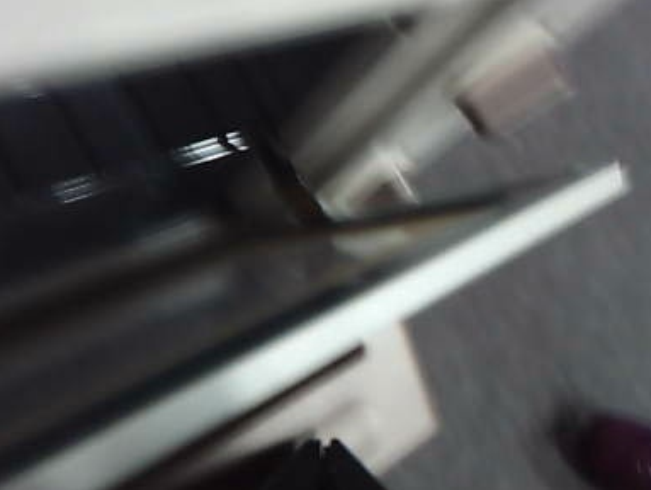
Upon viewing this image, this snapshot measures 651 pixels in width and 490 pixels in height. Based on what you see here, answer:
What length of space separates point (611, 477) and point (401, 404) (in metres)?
0.218

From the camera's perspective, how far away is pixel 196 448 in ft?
0.579

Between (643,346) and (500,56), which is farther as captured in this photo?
(643,346)

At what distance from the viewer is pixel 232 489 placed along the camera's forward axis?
0.181 meters

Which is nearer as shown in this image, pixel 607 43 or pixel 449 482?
pixel 449 482

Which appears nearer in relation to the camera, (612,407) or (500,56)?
(500,56)

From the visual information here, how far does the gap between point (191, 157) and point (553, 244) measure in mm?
250

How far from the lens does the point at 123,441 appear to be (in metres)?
0.117

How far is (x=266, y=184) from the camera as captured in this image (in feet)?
0.992

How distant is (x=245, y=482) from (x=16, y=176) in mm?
163

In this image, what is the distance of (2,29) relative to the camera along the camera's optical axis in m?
0.107

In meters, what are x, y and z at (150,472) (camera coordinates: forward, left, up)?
(0.169, 0.039, -0.051)

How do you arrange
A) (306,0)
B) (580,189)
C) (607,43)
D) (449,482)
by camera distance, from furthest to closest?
(607,43), (449,482), (580,189), (306,0)

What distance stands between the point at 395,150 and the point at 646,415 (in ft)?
0.910

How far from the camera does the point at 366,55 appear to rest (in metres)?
0.227

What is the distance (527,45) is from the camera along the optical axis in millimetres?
236

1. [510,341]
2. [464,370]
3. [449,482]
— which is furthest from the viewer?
[510,341]

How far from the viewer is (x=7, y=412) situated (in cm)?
22.3

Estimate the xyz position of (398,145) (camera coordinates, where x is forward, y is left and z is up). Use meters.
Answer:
(0.269, -0.025, 0.034)

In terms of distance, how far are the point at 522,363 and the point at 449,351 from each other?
0.165ft

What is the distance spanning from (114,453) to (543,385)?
343 millimetres

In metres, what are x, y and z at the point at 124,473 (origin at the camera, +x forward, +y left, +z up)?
(0.117, 0.031, -0.035)

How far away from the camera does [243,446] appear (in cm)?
18.4
